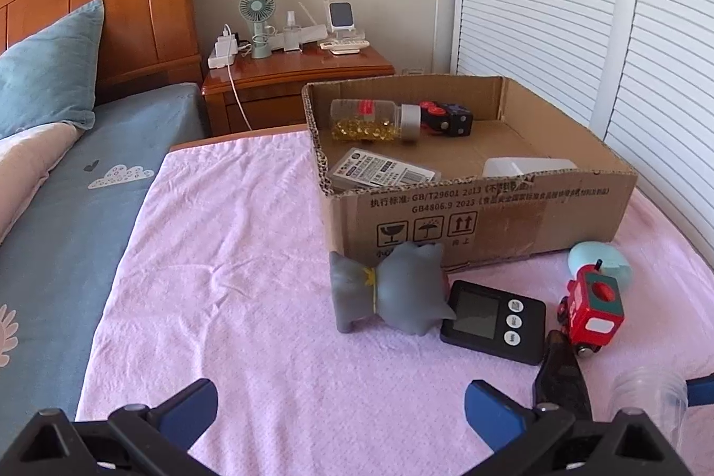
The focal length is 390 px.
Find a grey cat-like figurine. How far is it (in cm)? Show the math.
Pixel: (405, 289)
Endpoints: (332, 299), (445, 284)
Size in pixels = sqrt((445 - 332)^2 + (299 - 284)^2) = 114 px
Physical size ≈ 6.8 cm
Depth = focal length * physical size / size in pixels = 390 * 6.8 / 114 = 23.3 cm
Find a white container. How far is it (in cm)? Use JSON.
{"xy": [496, 165], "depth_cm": 28.1}
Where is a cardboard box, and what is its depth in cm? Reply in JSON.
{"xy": [484, 220], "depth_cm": 24.9}
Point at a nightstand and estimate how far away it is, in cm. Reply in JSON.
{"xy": [268, 85], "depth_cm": 83.6}
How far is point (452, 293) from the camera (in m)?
0.259
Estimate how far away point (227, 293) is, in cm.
27.4
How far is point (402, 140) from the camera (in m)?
0.398
